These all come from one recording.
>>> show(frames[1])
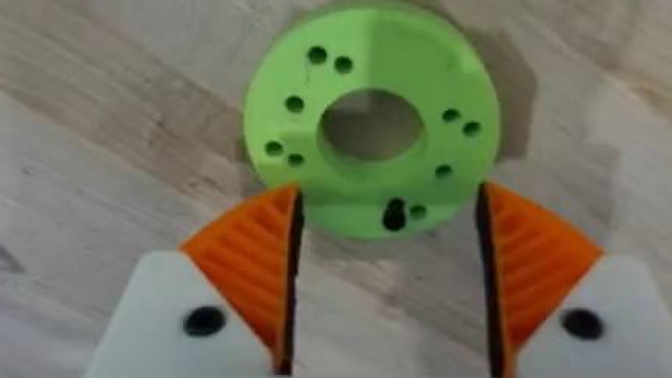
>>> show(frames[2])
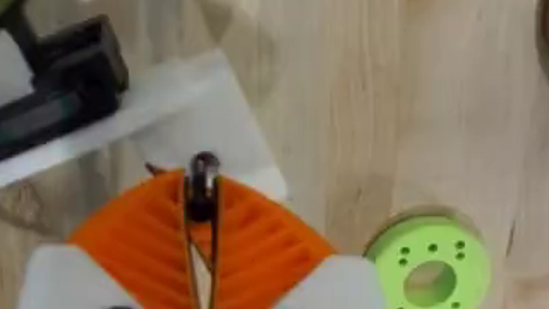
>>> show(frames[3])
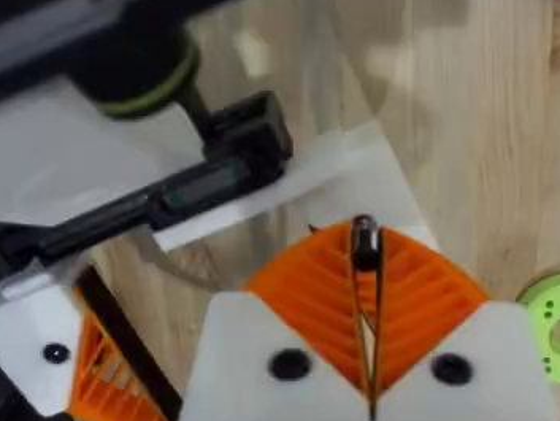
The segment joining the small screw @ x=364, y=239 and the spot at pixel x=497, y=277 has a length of 273 mm.
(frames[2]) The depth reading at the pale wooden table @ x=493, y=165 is 448 mm.
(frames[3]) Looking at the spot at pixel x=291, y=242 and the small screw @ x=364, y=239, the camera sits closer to the small screw @ x=364, y=239.
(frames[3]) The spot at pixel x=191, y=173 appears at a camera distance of 198 mm.
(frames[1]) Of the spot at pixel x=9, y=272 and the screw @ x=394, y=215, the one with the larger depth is the spot at pixel x=9, y=272.
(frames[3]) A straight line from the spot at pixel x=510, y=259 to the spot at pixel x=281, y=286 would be 293 mm long.
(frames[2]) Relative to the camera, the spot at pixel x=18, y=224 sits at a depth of 394 mm.
